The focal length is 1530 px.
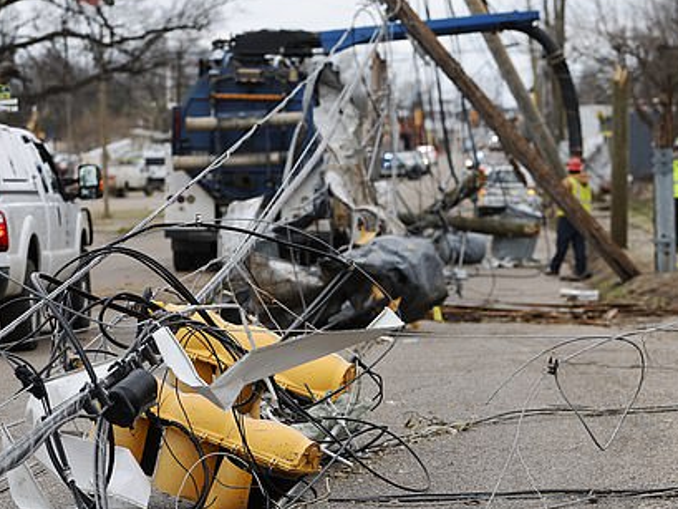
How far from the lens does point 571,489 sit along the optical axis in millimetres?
7394

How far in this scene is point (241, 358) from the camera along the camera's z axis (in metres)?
6.72

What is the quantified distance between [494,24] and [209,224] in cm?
1213

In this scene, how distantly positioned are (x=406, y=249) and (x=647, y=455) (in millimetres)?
6184

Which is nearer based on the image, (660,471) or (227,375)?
(227,375)

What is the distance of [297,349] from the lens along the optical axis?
6.43 meters

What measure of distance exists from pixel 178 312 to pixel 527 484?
6.42 feet

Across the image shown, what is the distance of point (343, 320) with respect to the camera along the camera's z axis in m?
13.6

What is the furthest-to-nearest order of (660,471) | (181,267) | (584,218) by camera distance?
(181,267) → (584,218) → (660,471)

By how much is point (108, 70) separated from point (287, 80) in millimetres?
11860

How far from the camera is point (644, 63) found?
46459 mm

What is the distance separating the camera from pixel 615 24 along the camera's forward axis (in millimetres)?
53623

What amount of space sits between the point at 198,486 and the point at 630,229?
26712 mm

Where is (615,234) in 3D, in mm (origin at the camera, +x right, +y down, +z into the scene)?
(4251, -305, 23449)

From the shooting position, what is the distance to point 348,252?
14.3m

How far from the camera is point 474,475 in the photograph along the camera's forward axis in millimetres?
7819

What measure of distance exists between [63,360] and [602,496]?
2.62m

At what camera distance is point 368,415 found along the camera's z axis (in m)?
9.48

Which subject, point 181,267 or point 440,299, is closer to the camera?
point 440,299

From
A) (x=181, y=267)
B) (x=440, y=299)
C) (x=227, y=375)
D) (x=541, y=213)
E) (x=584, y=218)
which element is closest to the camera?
(x=227, y=375)

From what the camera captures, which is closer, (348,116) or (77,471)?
(77,471)

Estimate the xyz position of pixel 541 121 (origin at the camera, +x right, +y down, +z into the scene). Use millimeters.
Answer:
(2856, -1872, 21559)

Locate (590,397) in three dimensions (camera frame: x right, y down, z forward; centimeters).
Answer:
(167, 95, 1016)
